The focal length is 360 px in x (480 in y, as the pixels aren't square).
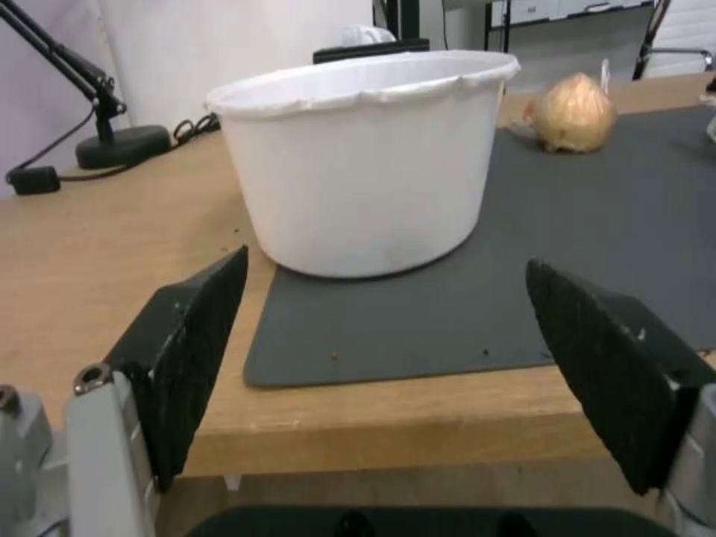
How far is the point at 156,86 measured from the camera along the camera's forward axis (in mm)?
755

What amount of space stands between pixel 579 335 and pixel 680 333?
134 mm

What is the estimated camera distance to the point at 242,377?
0.632 feet

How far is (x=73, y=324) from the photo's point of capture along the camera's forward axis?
9.58 inches

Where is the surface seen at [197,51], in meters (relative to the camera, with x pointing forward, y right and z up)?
(0.731, -0.325, 0.334)

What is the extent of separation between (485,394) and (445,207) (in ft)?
0.315

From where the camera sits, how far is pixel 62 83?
0.728 meters

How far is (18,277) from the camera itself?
30.7 centimetres

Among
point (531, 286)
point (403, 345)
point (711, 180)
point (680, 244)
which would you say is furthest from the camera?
point (711, 180)

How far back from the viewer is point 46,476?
0.069 m

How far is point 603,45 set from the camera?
2700 millimetres

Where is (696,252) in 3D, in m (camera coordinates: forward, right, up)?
(0.230, 0.219, 0.008)

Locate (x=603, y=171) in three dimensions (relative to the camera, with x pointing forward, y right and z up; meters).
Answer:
(0.353, 0.242, 0.073)

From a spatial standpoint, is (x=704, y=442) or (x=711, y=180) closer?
(x=704, y=442)

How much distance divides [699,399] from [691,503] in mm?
15

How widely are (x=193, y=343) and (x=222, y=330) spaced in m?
0.019

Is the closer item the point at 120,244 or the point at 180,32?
the point at 120,244

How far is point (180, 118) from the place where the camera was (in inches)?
30.49

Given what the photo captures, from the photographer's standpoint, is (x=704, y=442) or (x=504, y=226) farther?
(x=504, y=226)

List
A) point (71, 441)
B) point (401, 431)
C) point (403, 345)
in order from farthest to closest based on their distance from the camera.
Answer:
point (403, 345), point (401, 431), point (71, 441)

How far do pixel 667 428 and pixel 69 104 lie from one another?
97.9cm

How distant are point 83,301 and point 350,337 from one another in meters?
0.210

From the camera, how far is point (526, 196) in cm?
32.1
